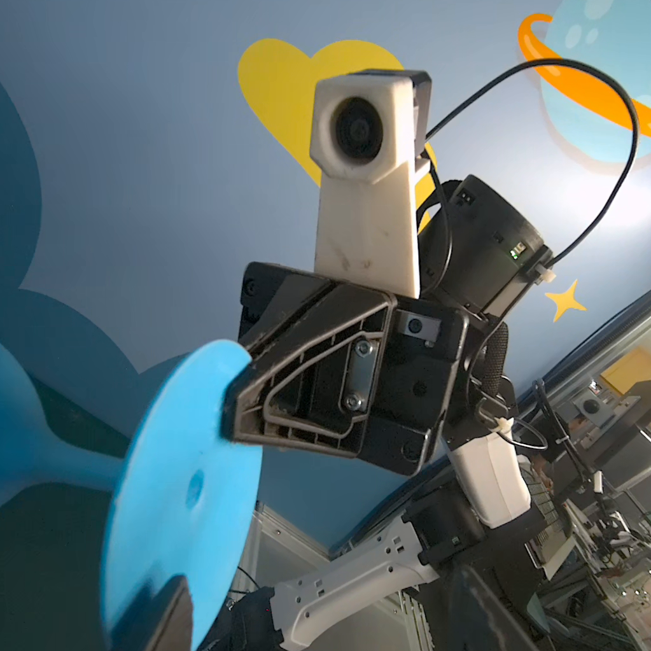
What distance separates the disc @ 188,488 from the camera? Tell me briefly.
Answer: 104mm.
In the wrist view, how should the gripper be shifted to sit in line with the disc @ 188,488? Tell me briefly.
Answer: Roughly 31mm to the left and 12mm up.
